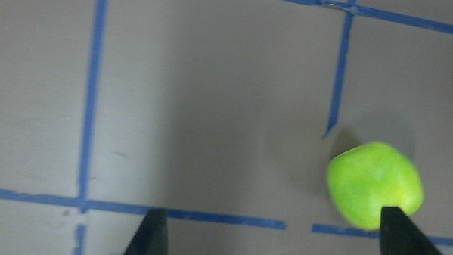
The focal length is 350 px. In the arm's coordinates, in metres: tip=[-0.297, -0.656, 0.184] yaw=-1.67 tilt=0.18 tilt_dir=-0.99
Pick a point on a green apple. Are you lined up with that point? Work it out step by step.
Green apple: pixel (370, 178)
Spot straight below the gripper: (230, 145)
Gap right in the image ≈ 0.126 m
Gap up in the image ≈ -0.029 m
Image right, in the arm's axes = (cos(yaw), sin(yaw)) = (cos(-1.67), sin(-1.67)) = (-0.099, -0.995)
Image up, in the arm's axes = (-sin(yaw), cos(yaw)) = (0.995, -0.099)
Move = gap right × image right + gap up × image up = 0.126 × (-0.099, -0.995) + (-0.029) × (0.995, -0.099) = (-0.041, -0.122) m
Goal = tip + move = (-0.297, -0.656) + (-0.041, -0.122) = (-0.338, -0.778) m
Length of the move = √((-0.041)² + (-0.122)²) = 0.129 m
Lined up (within 0.02 m)? 0.129 ≥ 0.02, so no
